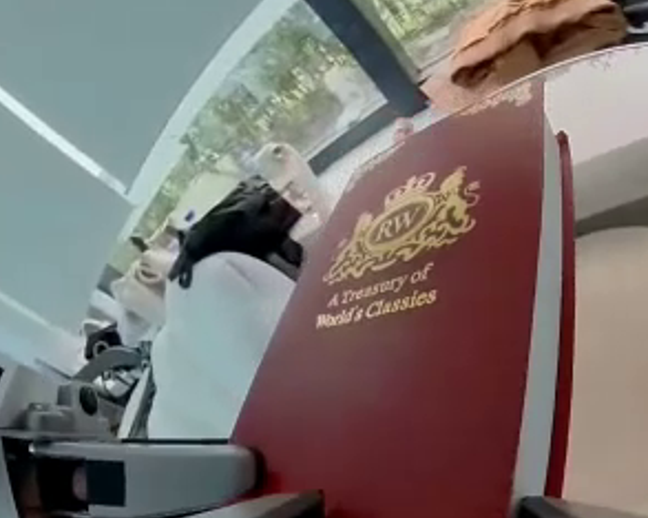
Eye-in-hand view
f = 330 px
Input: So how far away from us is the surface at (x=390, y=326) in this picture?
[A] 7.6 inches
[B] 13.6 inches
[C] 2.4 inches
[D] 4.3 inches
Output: [D]
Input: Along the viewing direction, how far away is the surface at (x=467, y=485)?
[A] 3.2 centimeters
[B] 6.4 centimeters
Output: [B]
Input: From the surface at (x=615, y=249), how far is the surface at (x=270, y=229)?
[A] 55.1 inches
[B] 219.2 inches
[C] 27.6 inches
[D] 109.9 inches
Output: [C]
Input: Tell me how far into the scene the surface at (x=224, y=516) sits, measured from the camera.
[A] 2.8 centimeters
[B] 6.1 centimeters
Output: [B]
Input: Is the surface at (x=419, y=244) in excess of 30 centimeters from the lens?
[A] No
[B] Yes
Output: [A]
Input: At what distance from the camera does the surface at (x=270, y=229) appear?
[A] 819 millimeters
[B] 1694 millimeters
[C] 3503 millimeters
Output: [A]
